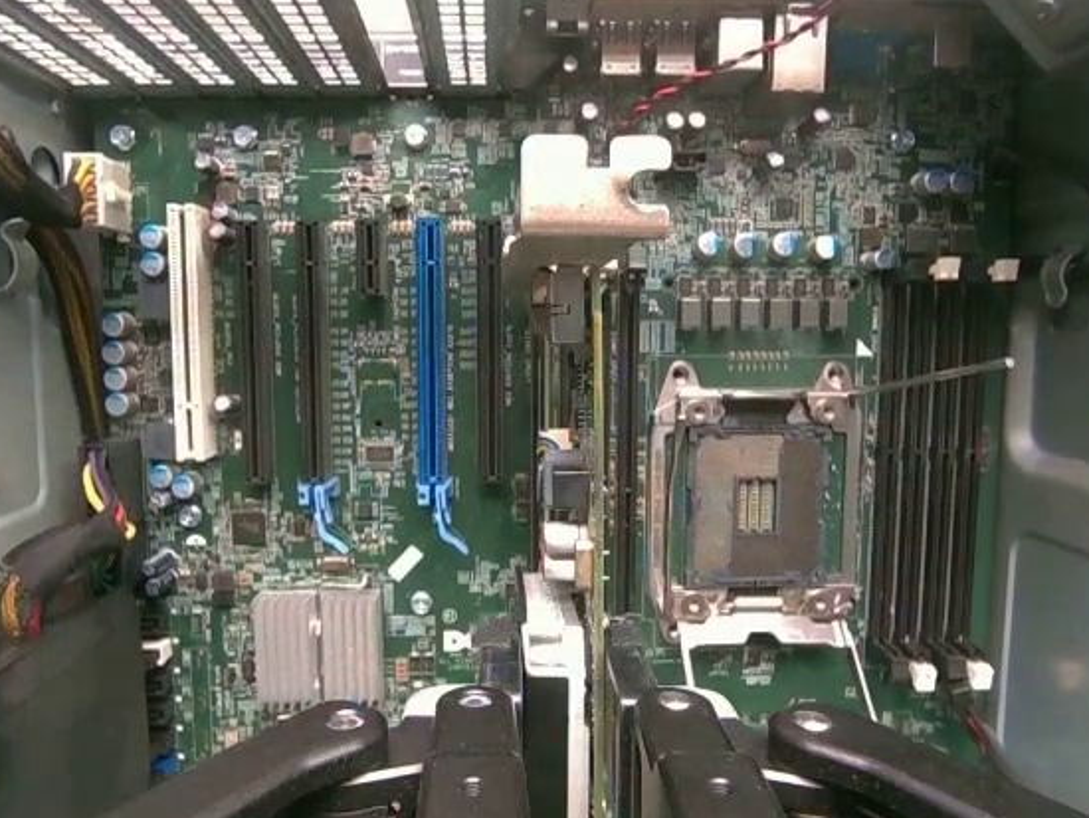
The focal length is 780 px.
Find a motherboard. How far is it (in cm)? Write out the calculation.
Location: (398, 403)
Edges: (107, 404), (1000, 390)
Span in the image = √((1000 - 107)² + (404 - 390)²) = 893 px
Physical span ≈ 31.7 cm
Distance = focal length × physical span / span in the image = 780 × 31.7 / 893 = 27.7 cm
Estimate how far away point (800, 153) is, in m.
0.272
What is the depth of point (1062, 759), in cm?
25.6
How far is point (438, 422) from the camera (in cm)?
27.1
